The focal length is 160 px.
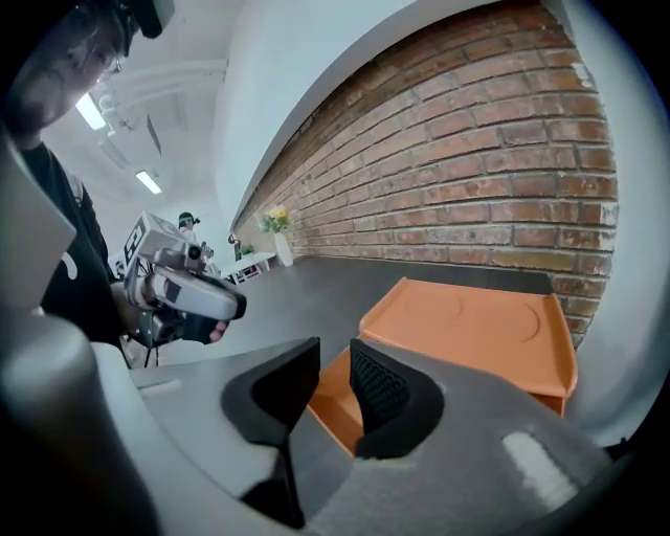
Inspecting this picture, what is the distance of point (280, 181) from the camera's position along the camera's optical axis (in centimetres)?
98.3

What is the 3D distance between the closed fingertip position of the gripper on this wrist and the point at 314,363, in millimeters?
19

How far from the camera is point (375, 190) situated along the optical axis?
0.51 m

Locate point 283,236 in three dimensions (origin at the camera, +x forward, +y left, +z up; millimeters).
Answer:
(897, 310, 169)

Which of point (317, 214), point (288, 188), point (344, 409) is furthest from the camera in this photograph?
point (288, 188)

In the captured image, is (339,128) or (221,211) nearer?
(339,128)

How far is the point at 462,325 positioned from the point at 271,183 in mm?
1339

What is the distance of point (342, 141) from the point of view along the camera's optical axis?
0.51 metres

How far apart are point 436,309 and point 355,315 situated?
18.9 centimetres

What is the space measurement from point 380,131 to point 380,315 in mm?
529

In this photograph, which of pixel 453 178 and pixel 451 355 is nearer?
pixel 451 355

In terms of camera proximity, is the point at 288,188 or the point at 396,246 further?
the point at 288,188

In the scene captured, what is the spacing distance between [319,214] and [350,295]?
1.720ft

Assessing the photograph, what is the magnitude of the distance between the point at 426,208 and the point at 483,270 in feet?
0.77

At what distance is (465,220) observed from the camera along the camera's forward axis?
341mm

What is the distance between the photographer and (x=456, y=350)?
130 millimetres

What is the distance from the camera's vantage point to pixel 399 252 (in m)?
0.54

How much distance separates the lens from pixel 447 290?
21.3 centimetres

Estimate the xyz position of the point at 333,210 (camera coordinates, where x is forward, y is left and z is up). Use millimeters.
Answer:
(715, 12, 250)

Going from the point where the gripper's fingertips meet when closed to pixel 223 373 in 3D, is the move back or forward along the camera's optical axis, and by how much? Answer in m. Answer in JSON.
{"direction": "back", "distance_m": 0.060}

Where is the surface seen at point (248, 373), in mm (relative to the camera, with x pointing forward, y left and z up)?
(51, 35, -43)

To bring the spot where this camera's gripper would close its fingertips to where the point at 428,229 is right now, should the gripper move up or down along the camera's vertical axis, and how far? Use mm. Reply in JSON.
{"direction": "up", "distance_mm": 158}

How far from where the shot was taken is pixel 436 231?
16.42 inches

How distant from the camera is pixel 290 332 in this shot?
34.8cm

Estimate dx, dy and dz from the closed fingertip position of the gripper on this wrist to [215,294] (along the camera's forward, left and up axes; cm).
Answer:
(1.4, 10.1, 2.6)

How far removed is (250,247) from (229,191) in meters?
1.04

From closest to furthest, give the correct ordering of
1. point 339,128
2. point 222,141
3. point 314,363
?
point 314,363
point 339,128
point 222,141
